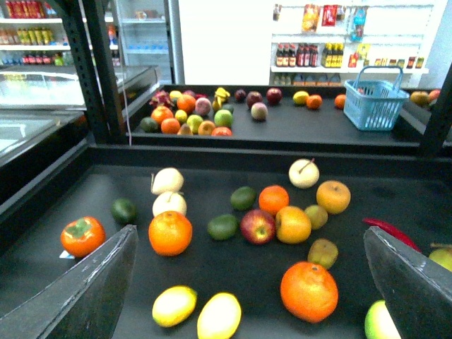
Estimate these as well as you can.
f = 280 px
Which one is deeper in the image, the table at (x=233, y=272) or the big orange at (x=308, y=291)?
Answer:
The table
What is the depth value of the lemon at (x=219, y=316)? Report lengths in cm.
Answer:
46.0cm
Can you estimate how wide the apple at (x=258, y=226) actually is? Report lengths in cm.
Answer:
8.0cm
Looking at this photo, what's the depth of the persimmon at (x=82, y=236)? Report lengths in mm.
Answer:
595mm
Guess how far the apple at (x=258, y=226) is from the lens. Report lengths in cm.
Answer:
63.7cm
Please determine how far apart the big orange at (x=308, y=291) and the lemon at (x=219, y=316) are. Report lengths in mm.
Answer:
156mm
